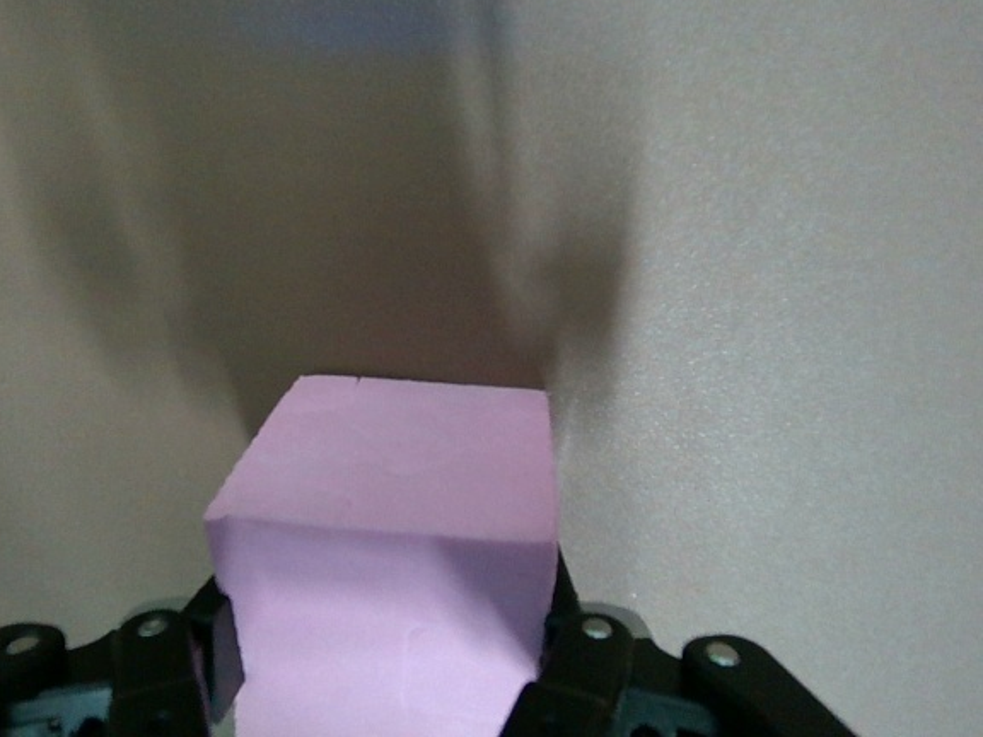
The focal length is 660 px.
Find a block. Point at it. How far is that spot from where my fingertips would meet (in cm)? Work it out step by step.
Where the fingertips would meet: pixel (400, 584), depth: about 16.4 cm
Block: pixel (381, 524), depth: about 11.5 cm
Ahead = object depth - fingertip depth = 11.5 - 16.4 = -4.9 cm
Right of the fingertips: about 0.0 cm
Down from the fingertips: about -2.9 cm
Straight-line distance = sqrt(ahead^2 + right^2 + down^2) = sqrt((-4.9)^2 + 0.0^2 + (-2.9)^2) = 5.7 cm
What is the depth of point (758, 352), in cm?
15.2
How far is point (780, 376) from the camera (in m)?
0.15
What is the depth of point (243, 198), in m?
0.15
